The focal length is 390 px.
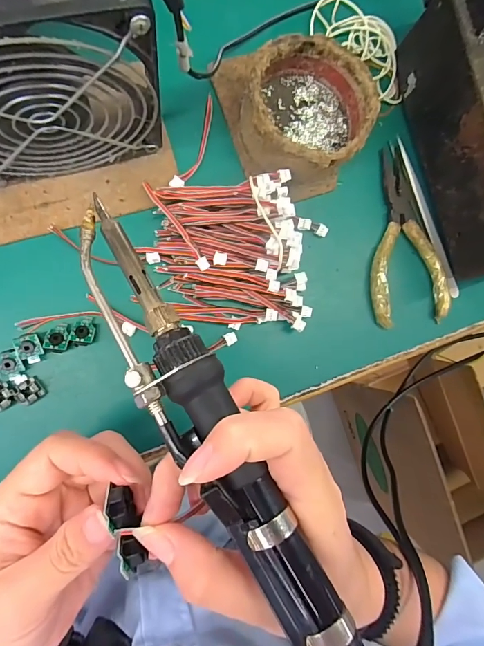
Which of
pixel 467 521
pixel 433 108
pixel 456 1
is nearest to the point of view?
pixel 456 1

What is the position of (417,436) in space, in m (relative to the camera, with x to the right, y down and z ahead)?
(0.316, 0.203, 0.700)

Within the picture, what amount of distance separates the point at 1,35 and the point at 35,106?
0.046m

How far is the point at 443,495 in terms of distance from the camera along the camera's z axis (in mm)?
691

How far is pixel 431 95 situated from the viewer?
0.267 metres

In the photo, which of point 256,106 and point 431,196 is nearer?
point 256,106

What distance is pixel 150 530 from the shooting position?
0.140 m

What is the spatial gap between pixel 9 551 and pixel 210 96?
0.287 meters

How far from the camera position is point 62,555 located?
152 mm

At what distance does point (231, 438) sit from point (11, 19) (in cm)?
16.8

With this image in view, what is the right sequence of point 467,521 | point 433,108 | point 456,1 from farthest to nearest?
point 467,521 → point 433,108 → point 456,1

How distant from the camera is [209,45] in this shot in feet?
0.903

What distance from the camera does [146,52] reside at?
0.578 feet

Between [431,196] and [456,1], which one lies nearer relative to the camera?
[456,1]

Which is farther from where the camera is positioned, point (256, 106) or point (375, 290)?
point (375, 290)

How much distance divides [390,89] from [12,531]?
0.364 m

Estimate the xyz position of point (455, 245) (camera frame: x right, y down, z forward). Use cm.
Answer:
(15.8, -5.8, 28.8)

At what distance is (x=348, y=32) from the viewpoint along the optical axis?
296 millimetres

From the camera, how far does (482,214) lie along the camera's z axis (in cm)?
25.7

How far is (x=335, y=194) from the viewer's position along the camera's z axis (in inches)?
11.33

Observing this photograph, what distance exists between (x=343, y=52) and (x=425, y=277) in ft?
0.543

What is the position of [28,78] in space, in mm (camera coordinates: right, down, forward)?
(-90, -103, 164)

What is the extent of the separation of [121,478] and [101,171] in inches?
7.97
